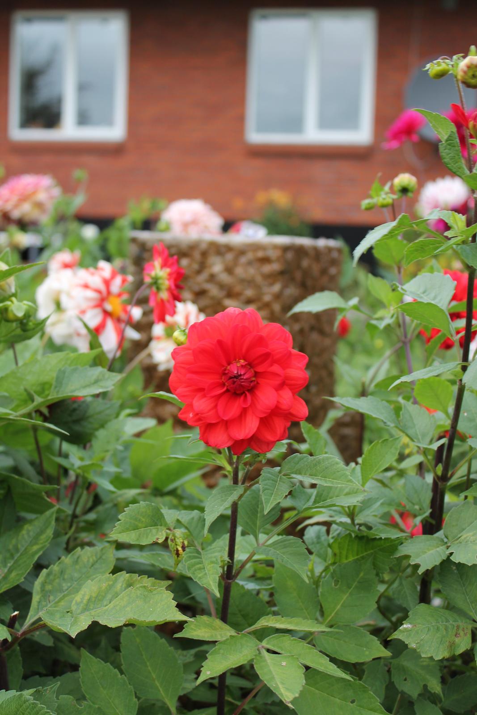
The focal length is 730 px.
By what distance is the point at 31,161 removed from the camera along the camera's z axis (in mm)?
8586

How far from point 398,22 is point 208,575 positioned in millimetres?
8255

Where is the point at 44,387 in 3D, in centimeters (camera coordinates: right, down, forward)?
(-22, 3, 83)

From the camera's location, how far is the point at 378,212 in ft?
25.9

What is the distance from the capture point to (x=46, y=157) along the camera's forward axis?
857 cm

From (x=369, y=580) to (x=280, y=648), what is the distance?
13 centimetres

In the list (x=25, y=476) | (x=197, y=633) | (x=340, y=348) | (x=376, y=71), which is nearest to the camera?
(x=197, y=633)

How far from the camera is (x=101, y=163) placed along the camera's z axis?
8430mm

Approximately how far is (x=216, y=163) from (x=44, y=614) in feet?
26.0

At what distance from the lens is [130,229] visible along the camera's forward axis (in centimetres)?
297

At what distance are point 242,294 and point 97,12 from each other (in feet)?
25.4

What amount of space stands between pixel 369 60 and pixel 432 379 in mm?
7913

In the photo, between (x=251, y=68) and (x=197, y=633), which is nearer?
(x=197, y=633)

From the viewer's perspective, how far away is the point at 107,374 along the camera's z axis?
798mm

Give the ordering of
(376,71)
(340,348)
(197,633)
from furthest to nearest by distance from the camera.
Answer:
1. (376,71)
2. (340,348)
3. (197,633)

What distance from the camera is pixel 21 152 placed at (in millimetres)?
8625

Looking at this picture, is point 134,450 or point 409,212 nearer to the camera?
point 134,450

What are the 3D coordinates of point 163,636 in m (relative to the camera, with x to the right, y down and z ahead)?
(-0.09, 0.33, 0.85)

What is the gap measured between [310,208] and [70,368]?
7501 millimetres

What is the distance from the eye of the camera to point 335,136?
7996 millimetres

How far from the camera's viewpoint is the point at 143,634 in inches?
25.3

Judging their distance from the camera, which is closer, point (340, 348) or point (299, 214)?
point (340, 348)

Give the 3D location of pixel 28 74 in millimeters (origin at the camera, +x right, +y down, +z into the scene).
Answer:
(-2529, -3410, 8805)
